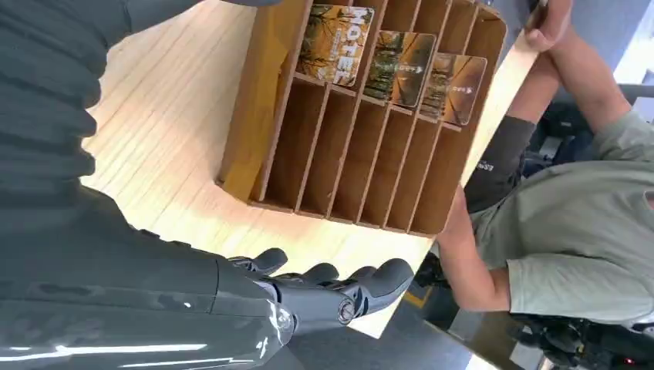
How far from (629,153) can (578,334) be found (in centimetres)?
103.5

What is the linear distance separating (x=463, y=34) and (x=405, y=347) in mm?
2685

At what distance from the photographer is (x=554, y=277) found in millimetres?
657

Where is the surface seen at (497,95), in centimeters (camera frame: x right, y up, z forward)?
(31.7, 17.0, 61.7)

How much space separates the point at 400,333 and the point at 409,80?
248.8 cm

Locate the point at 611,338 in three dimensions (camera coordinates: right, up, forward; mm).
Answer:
(1180, -628, 1376)

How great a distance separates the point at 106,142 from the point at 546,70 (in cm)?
89.8

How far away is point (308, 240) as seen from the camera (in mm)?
390

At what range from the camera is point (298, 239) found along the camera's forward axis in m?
0.38

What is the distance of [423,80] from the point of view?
24.5 cm

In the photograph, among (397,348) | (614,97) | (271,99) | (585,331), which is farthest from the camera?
(397,348)

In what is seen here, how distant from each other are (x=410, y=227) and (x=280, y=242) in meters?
0.14

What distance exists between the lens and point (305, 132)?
0.25 m

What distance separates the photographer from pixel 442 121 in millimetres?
271

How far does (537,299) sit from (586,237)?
17.7 centimetres

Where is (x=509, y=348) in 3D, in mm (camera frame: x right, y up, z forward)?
(1177, -1047, 2140)

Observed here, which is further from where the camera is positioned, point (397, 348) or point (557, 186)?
point (397, 348)

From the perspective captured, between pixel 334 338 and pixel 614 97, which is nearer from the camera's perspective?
pixel 614 97

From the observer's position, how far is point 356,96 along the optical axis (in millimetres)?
245

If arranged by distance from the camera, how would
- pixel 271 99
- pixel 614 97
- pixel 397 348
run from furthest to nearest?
pixel 397 348
pixel 614 97
pixel 271 99

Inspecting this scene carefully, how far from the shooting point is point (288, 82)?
227 mm

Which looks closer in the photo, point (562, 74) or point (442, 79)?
point (442, 79)

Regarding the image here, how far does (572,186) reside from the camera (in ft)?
2.60
